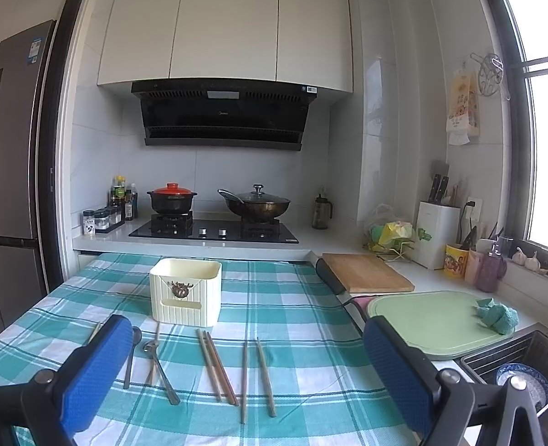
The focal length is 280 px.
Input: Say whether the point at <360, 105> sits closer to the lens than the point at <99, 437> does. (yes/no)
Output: no
